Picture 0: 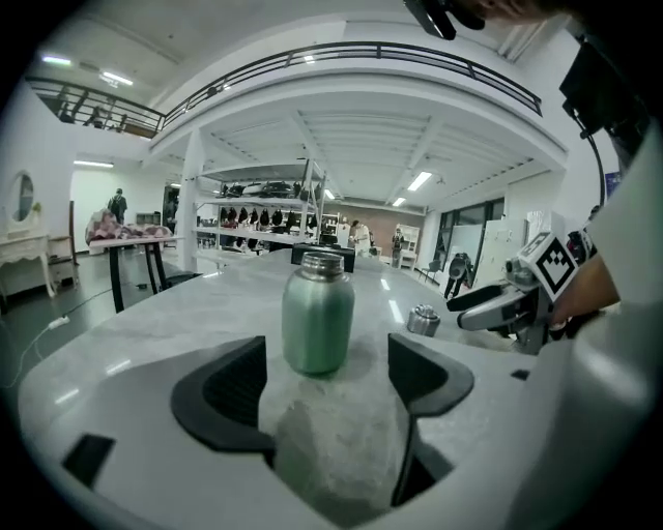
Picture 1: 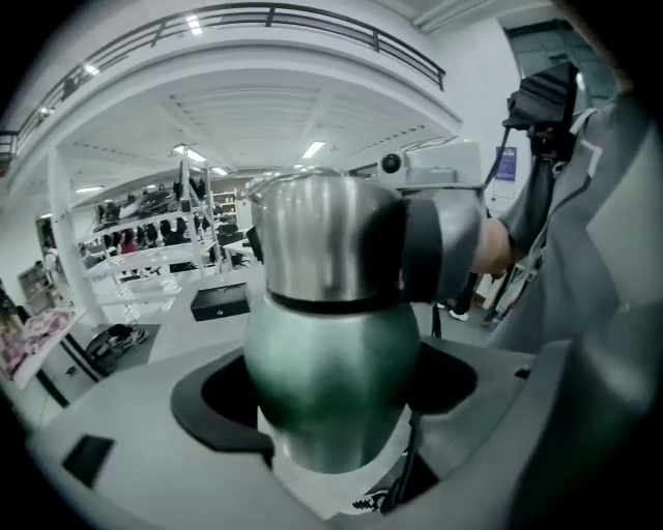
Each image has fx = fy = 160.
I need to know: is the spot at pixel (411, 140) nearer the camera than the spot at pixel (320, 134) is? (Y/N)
Y.
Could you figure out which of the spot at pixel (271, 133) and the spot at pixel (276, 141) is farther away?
Farther: the spot at pixel (276, 141)
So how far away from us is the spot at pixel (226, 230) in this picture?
I'd say 268 cm.
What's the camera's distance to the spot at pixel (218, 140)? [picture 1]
I'd say 246 cm.
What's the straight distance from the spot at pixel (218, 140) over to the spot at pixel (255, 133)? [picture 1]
They're about 92 cm apart.
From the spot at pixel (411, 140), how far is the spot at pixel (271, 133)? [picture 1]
I'd say 289 cm.
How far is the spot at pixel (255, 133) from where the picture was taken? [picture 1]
The camera is 250 cm from the spot at pixel (255, 133).
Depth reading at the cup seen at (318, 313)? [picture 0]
13 cm, roughly.
